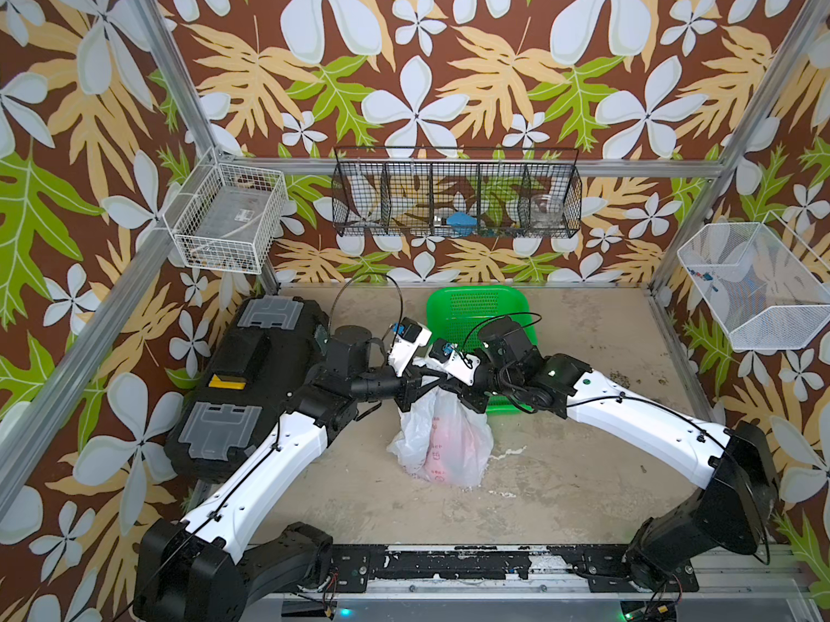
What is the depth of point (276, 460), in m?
0.49
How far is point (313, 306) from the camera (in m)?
0.97
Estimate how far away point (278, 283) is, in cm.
125.7
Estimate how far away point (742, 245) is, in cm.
90.9
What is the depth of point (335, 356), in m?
0.59
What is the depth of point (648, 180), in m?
1.00
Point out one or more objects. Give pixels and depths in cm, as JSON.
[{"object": "black wire basket", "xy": [418, 192], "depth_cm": 99.9}, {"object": "blue object in basket", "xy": [462, 222], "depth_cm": 96.6}, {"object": "black base rail", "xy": [350, 568], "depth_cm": 75.7}]
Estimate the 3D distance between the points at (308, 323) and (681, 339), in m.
1.03
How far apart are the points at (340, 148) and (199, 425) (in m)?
0.66
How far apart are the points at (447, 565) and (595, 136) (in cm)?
96.0
